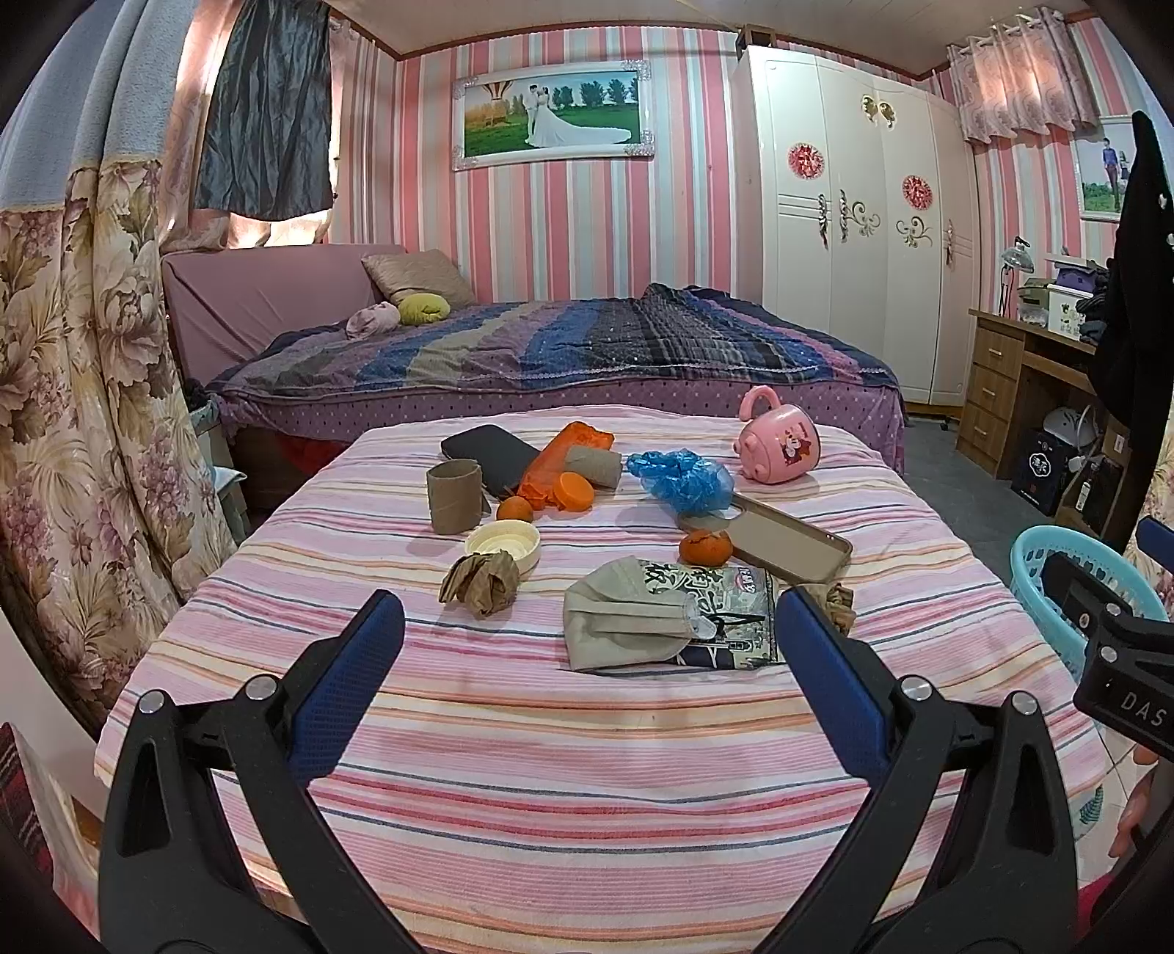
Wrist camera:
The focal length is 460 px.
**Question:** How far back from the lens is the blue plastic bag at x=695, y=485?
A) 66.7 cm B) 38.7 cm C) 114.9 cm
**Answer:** B

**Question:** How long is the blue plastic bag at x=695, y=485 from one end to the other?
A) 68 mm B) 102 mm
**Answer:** B

